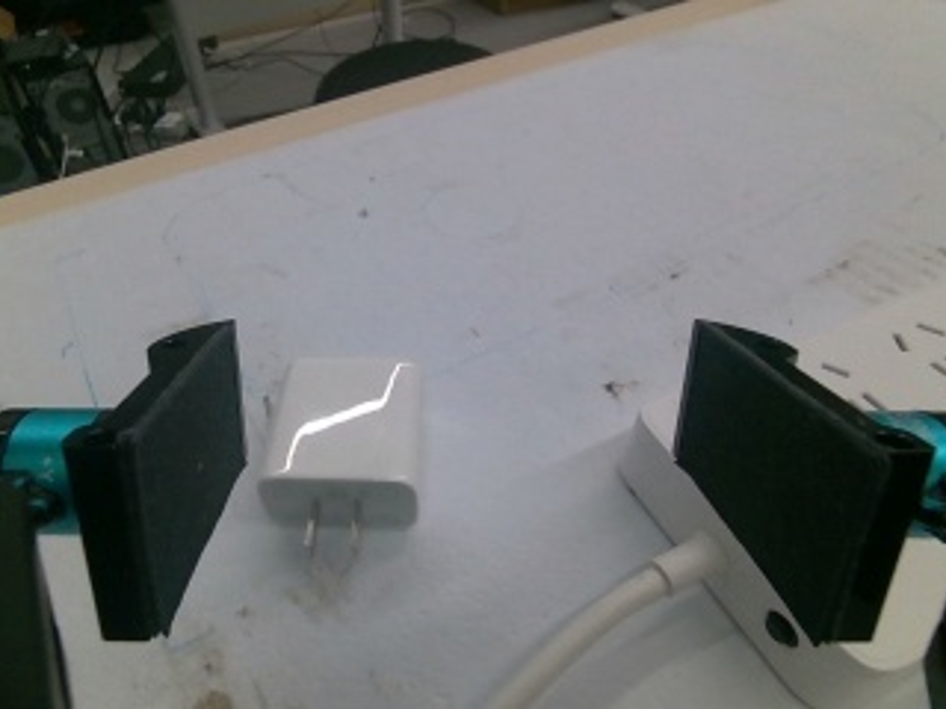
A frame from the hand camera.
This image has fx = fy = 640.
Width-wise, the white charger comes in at 4.5 cm.
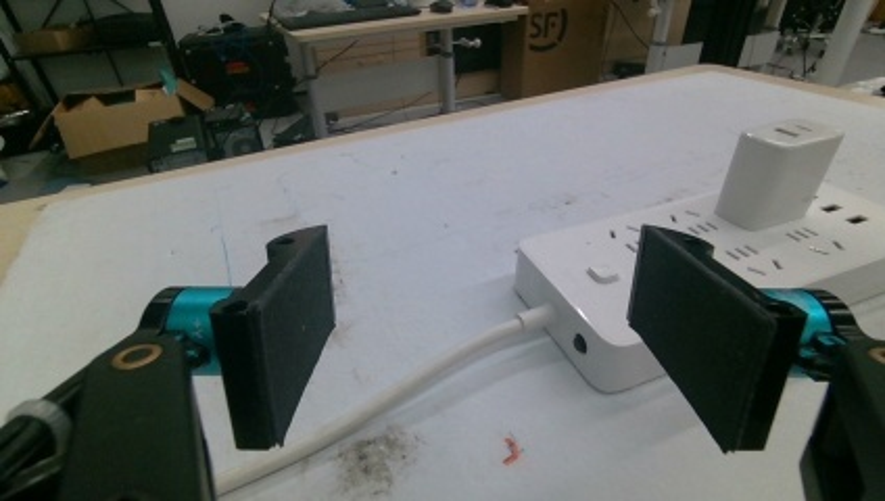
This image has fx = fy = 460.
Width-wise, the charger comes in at 5.0 cm.
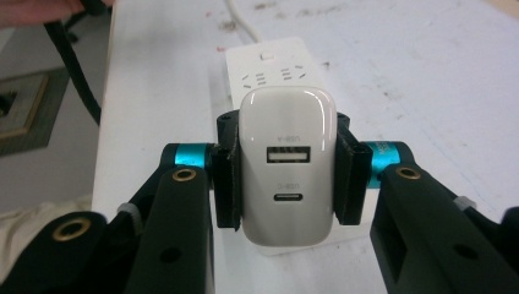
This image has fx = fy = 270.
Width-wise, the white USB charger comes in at 3.3 cm.
